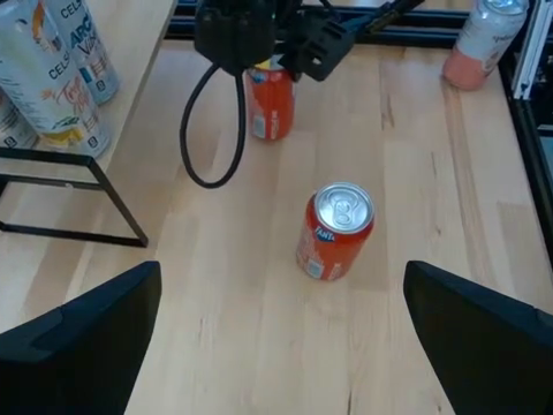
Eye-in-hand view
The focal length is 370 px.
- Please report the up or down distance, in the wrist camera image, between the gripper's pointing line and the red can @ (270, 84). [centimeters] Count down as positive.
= -4.6
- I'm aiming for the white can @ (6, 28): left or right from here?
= left
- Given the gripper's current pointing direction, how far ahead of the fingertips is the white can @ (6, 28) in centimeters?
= 15.6
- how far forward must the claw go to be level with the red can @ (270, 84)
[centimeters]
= 37.9
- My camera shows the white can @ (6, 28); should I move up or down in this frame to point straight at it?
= up
